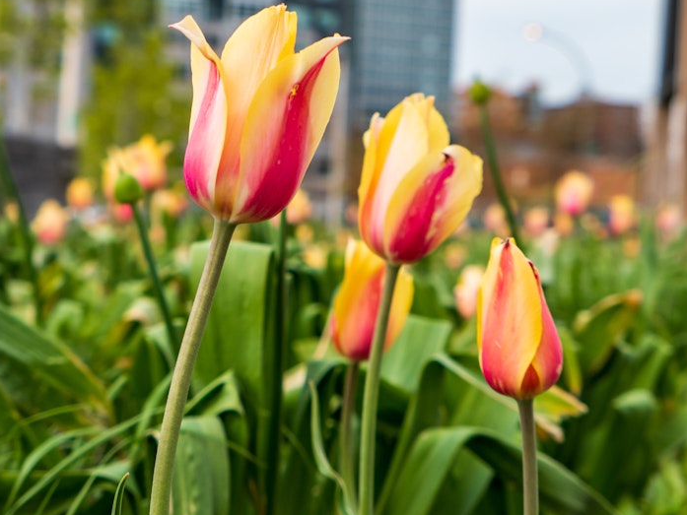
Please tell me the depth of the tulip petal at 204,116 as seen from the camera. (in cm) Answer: The depth is 44.0 cm.
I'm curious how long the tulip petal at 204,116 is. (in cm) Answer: About 6.1 cm.
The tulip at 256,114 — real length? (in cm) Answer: Roughly 7.1 cm at its longest.
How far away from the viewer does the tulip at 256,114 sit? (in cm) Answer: It's 42.9 cm away.
